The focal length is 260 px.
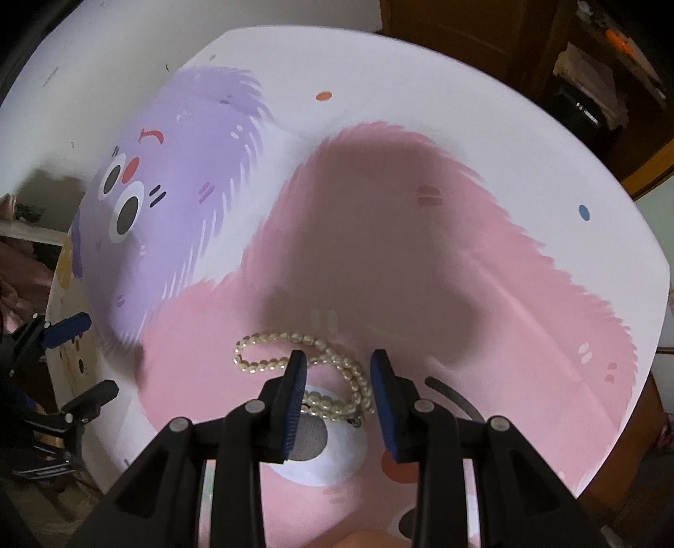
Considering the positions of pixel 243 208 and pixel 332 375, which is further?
pixel 243 208

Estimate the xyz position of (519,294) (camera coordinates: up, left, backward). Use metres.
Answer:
(-0.002, -0.102, -0.119)

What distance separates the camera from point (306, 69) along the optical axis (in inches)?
6.56

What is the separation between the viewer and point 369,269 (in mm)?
136

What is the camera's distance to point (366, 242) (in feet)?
0.453

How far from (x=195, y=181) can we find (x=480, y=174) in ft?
0.672

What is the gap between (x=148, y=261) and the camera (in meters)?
0.169

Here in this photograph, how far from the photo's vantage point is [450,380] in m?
0.121

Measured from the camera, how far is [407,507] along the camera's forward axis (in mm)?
113

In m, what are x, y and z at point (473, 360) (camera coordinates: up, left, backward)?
(-0.037, -0.072, -0.120)

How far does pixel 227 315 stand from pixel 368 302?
85 millimetres

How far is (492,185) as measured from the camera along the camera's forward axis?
0.421ft

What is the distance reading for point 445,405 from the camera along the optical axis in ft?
0.393

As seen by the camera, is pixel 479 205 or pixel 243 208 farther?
pixel 243 208

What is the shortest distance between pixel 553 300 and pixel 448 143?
11.8 cm

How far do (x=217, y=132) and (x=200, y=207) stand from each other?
74mm
